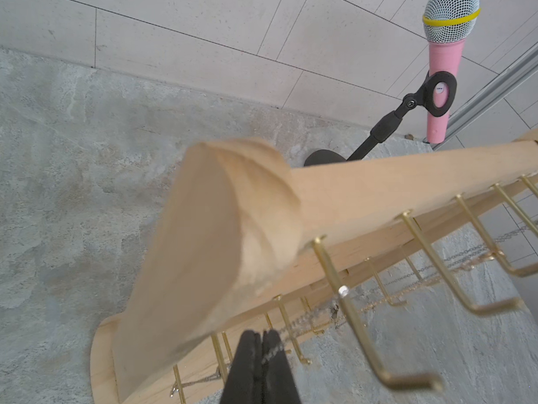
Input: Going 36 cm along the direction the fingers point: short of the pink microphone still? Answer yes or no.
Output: No
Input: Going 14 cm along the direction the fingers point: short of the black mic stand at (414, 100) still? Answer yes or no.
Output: Yes
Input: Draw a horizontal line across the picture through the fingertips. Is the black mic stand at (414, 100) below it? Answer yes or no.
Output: No.
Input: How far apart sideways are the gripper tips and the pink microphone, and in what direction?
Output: About 18.7 cm to the right.
